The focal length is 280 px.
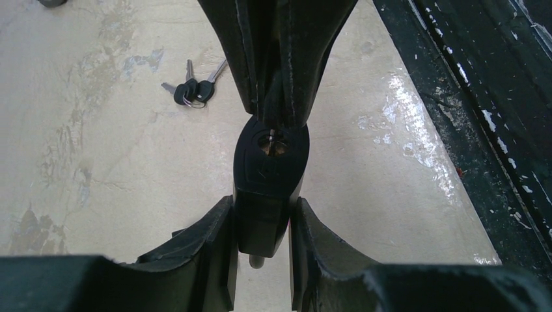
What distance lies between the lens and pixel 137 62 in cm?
33.7

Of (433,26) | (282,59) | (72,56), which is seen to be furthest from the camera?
(72,56)

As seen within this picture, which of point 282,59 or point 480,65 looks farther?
point 480,65

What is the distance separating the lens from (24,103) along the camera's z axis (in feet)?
1.224

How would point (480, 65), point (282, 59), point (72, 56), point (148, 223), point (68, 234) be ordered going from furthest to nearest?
point (72, 56)
point (68, 234)
point (148, 223)
point (480, 65)
point (282, 59)

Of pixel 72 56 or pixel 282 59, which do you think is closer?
pixel 282 59

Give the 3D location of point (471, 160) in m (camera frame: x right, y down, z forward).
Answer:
(0.158, 0.002, 0.230)

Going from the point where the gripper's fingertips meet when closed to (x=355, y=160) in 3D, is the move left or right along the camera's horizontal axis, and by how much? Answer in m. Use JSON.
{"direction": "right", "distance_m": 0.072}

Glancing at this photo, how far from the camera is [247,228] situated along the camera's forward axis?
11.5cm

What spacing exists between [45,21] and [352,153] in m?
0.484

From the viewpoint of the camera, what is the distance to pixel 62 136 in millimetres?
338

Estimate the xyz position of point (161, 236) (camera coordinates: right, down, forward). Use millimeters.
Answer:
(-114, 75, 267)

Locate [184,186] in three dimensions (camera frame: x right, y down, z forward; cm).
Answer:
(-9.4, 2.8, 27.5)

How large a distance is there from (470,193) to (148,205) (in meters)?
0.293

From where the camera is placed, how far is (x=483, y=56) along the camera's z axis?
0.230 metres

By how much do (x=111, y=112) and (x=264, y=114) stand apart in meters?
0.310

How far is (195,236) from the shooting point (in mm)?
89

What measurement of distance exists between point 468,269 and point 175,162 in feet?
0.932

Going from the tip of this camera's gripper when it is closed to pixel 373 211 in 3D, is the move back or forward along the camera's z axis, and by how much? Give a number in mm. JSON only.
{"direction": "forward", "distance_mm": 77}

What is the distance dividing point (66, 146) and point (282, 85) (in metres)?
0.363

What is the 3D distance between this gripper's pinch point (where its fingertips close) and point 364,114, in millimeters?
144

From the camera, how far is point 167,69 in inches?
12.64

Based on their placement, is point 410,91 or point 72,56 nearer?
point 410,91

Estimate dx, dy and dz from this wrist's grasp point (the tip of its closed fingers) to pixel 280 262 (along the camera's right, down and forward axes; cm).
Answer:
(0.8, 6.3, 8.5)

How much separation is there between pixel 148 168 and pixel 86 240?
9.9 centimetres

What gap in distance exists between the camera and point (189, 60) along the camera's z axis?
31.5cm

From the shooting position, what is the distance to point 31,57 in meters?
0.395
